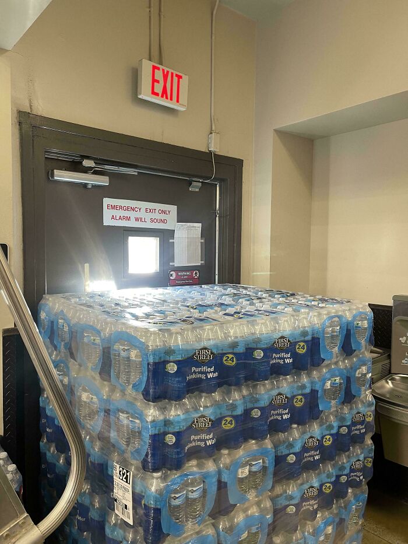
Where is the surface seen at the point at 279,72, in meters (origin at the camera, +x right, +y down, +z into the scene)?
(0.54, -1.44, 2.89)

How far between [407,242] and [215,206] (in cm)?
134

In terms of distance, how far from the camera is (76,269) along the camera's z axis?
2.32 meters

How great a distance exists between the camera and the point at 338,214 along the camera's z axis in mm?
3086

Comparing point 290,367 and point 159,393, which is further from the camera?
point 290,367

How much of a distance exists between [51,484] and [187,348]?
122 centimetres

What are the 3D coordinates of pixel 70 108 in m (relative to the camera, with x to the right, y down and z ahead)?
(-0.72, -0.88, 2.18)

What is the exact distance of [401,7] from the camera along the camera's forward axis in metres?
2.18

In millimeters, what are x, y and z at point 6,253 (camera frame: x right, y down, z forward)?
(-935, -85, 1898)

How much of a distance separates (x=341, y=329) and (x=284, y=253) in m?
1.37

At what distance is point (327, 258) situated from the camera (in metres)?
3.17

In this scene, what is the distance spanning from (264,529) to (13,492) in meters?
0.95

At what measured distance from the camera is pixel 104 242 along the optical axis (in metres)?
2.44

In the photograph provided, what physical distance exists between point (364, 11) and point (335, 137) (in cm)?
89

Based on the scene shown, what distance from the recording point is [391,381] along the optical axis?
2.53 meters

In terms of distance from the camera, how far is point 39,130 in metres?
2.06

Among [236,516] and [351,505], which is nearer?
[236,516]

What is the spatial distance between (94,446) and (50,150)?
149 cm

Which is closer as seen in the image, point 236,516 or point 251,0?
point 236,516

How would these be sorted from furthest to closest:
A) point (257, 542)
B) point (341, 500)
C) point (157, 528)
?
point (341, 500)
point (257, 542)
point (157, 528)

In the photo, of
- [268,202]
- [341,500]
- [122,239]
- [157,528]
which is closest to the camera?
[157,528]

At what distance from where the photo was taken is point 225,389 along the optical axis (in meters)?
1.47

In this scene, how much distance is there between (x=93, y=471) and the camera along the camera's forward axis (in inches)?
61.6
